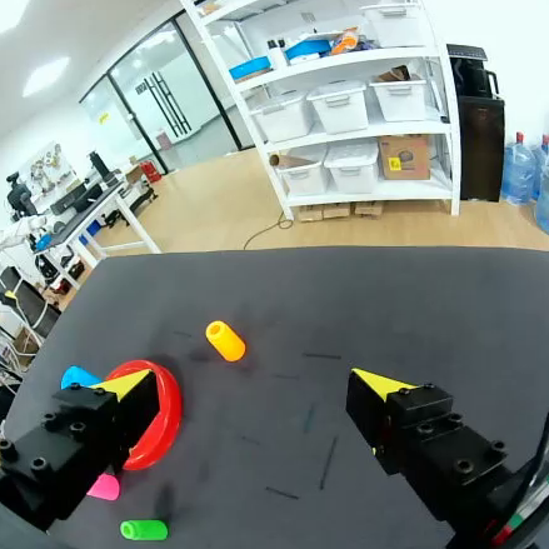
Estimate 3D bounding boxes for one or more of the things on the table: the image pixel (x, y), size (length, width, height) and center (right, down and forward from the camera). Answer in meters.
- orange plastic cup: [220, 335], [0.029, 0.028, 0.054], [-0.056, 0.086, 0.319] m

